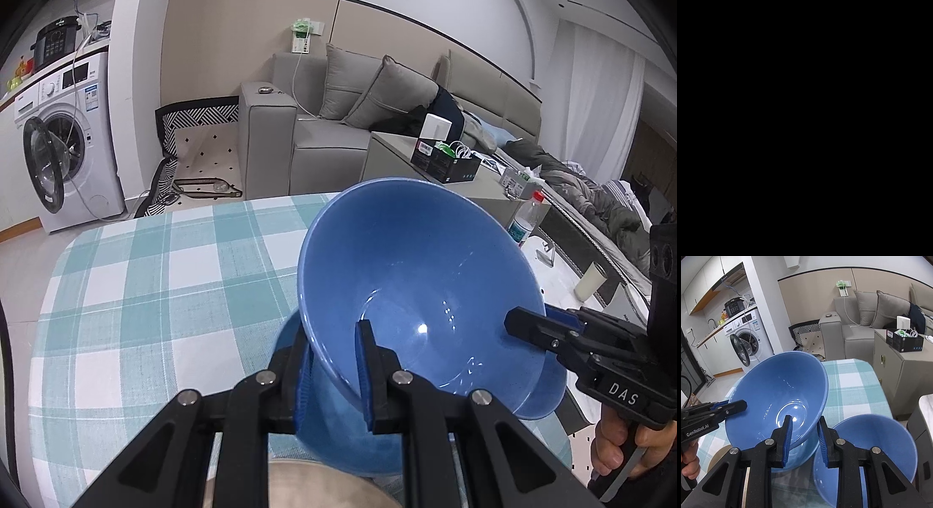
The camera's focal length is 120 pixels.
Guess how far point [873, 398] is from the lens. 30.7 cm, roughly.
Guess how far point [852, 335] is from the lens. 98.4 cm, roughly.
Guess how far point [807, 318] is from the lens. 157.4 cm, roughly.
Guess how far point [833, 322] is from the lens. 85.9 cm, roughly.
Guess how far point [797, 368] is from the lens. 19.7 cm, roughly.
